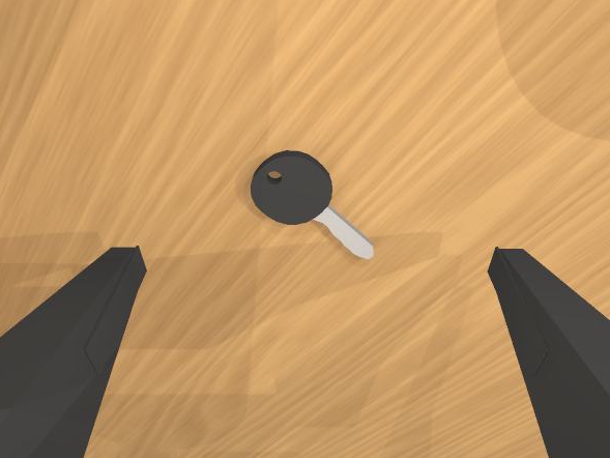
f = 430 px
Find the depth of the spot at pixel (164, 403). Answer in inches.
7.3

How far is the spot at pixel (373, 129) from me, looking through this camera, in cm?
10.5

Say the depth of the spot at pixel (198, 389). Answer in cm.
17.8

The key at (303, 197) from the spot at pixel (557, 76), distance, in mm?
68

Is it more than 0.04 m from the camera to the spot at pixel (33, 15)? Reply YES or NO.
YES

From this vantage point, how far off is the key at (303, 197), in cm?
11.5

